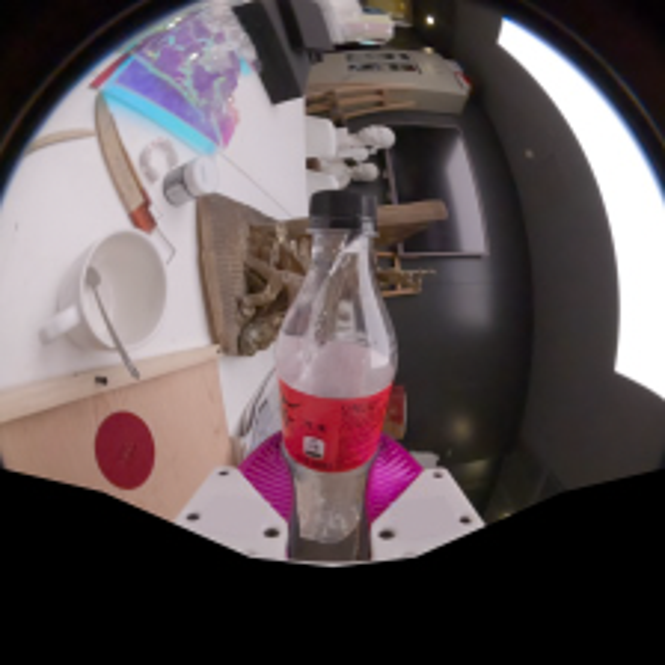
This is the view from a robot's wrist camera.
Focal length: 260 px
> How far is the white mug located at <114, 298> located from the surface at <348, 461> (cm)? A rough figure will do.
About 22 cm
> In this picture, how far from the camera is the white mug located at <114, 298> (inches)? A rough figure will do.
About 6 in
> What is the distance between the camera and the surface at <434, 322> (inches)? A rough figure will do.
About 91 in
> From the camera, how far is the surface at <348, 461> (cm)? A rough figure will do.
About 10 cm
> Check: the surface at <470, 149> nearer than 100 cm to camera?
No
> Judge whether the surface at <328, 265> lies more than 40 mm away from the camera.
Yes
